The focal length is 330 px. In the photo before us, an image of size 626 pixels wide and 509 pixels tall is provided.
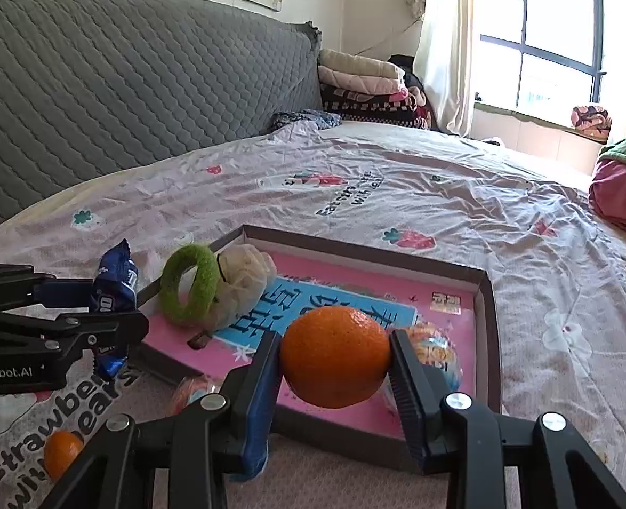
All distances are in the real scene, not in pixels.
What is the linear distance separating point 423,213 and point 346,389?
483 millimetres

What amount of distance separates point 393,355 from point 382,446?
3.61 inches

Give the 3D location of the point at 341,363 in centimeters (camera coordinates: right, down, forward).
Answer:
(0.9, 3.4, 9.7)

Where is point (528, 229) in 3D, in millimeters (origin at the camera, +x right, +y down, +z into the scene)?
(373, -44, 480)

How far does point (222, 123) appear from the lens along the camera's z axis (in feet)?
3.600

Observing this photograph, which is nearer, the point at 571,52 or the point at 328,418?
the point at 328,418

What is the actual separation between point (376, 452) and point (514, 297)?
264 mm

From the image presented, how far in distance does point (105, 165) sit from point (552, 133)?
301.6 cm

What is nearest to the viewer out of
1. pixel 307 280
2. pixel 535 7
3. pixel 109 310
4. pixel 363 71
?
pixel 109 310

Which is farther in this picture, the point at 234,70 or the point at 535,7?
the point at 535,7

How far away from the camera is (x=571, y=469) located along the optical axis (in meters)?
0.043

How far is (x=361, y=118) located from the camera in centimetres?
182.9

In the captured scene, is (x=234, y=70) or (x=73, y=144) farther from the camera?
(x=234, y=70)

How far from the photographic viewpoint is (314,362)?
0.098 meters

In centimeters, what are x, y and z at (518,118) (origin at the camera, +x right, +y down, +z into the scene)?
(170.9, -115.9, 219.6)

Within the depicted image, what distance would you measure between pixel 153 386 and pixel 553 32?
3.931 meters

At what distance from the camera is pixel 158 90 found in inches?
31.93

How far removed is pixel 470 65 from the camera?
2040 mm

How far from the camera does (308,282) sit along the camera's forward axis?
351 mm

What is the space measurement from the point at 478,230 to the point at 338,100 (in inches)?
63.01

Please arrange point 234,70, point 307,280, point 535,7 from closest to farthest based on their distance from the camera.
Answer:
point 307,280 < point 234,70 < point 535,7

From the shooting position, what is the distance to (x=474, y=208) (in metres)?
0.562

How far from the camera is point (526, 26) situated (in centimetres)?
218.1
